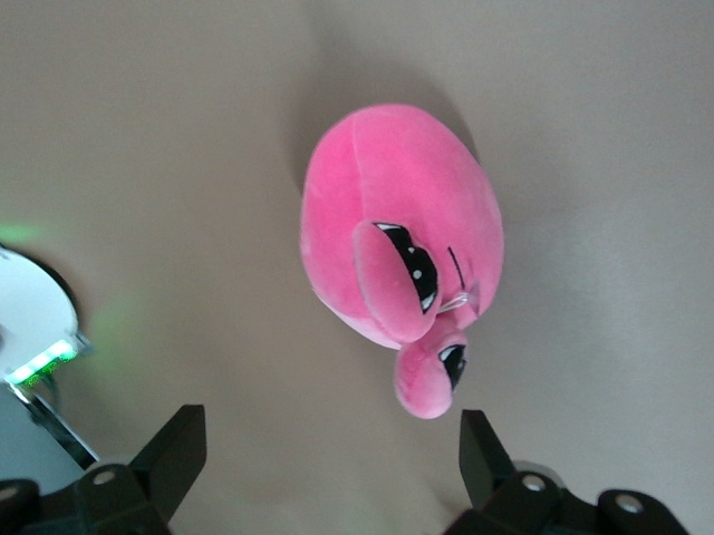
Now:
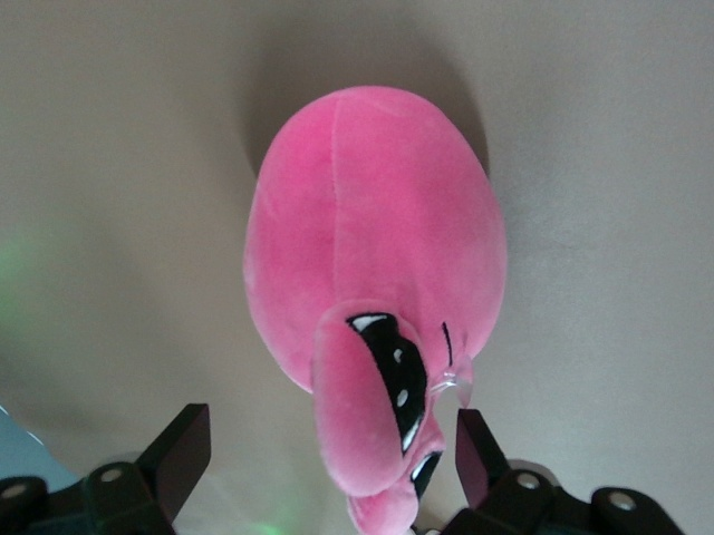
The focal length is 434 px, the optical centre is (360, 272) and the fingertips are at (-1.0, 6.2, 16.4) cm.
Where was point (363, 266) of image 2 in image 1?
[383, 209]
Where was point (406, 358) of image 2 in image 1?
[418, 254]
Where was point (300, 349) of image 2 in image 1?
[348, 283]
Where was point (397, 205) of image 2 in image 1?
[402, 168]
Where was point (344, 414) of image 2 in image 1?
[375, 268]
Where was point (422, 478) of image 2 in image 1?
[450, 364]
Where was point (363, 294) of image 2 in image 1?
[384, 219]
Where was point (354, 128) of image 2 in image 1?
[366, 127]
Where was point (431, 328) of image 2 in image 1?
[439, 249]
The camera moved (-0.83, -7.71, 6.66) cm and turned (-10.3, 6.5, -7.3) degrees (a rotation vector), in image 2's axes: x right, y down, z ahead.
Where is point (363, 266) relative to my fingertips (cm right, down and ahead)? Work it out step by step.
In image 1: (383, 209)
Lens distortion: small
Corrected for the turn = (383, 209) rotated by (10.3, -6.5, 7.3) degrees = (347, 127)
Disparity in y = 127 - 266 = -139 px
Pixels from centre = 127 - 272 = -145 px
Depth = (focal length * move down - pixels from centre * move ahead) / disparity = (434 * (-7.71) - (-145) * 6.66) / (-139) = (-3346.14 - (-965.7)) / (-139) = -2380.44 / (-139) = 17.1 cm
Right of the camera = (x - centre x) * depth / focal length = (363 - 360) * 17.1 / 434 = 0.1 cm
Down from the camera = (y - centre y) * depth / focal length = (266 - 272) * 17.1 / 434 = -0.2 cm
Offset = (right, down, depth) - fingertips = (0.1, -0.2, 17.1) - (-1.0, 6.2, 16.4) = (1.1, -6.4, 0.7) cm
Between the fingers? no
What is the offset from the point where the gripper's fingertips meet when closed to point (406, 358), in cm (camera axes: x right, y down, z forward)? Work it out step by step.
In image 1: (418, 254)
Lens distortion: small
Corrected for the turn = (418, 254) rotated by (10.3, -6.5, 7.3) degrees = (376, 180)
Disparity in y = 180 - 358 = -178 px
Pixels from centre = 180 - 272 = -92 px
Depth = (focal length * move down - pixels from centre * move ahead) / disparity = (434 * (-7.71) - (-92) * 6.66) / (-178) = (-3346.14 - (-612.72)) / (-178) = -2733.42 / (-178) = 15.4 cm
Right of the camera = (x - centre x) * depth / focal length = (406 - 360) * 15.4 / 434 = 1.6 cm
Down from the camera = (y - centre y) * depth / focal length = (358 - 272) * 15.4 / 434 = 3.1 cm
Offset = (right, down, depth) - fingertips = (1.6, 3.1, 15.4) - (-1.0, 6.2, 16.4) = (2.6, -3.1, -1.0) cm
Between the fingers? no
